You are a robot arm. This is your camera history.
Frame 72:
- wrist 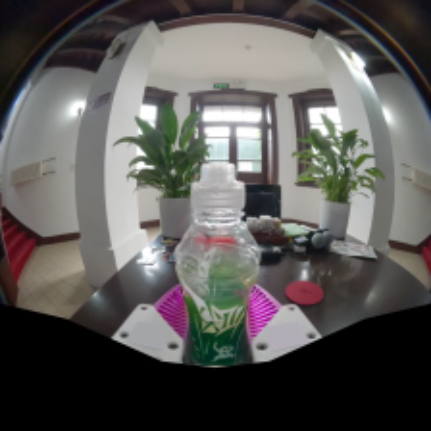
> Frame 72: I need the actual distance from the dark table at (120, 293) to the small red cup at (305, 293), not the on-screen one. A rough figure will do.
15 inches
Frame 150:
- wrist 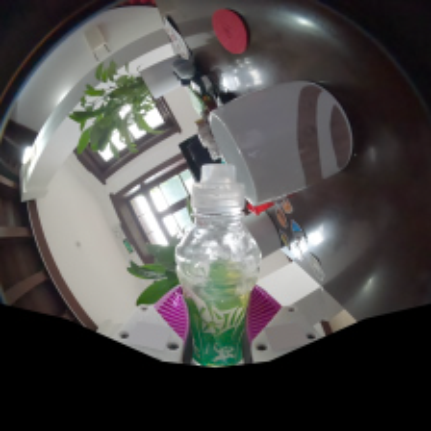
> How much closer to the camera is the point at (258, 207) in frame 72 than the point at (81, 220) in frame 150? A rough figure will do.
56 inches
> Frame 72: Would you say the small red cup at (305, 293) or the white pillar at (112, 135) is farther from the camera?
The white pillar
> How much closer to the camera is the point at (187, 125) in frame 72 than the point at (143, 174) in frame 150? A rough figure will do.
106 inches
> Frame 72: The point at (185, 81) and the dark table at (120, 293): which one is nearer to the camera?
The dark table at (120, 293)
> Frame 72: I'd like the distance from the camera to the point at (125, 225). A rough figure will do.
52 inches
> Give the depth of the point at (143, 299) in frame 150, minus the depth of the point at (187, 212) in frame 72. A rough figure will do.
-5 inches
